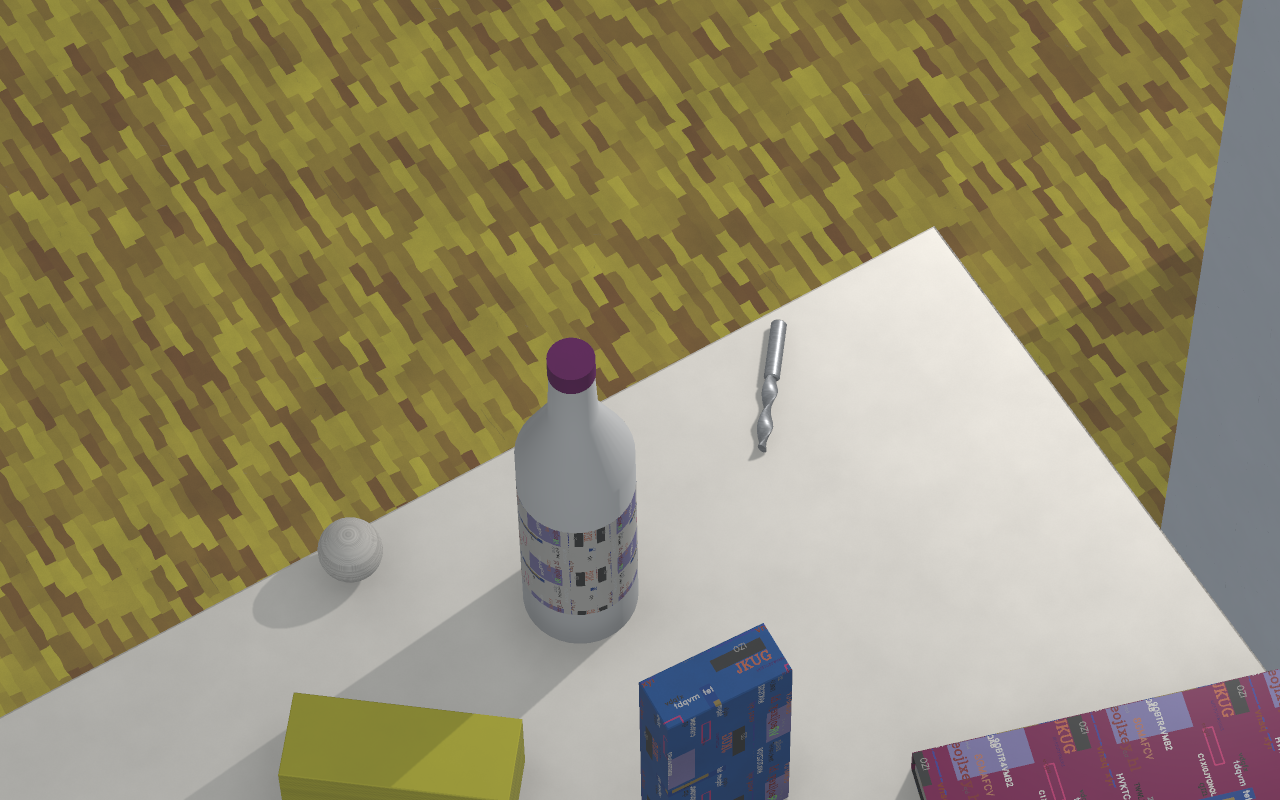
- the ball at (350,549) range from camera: 11 ft
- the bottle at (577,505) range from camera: 11 ft
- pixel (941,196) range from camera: 15 ft
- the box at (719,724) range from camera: 11 ft
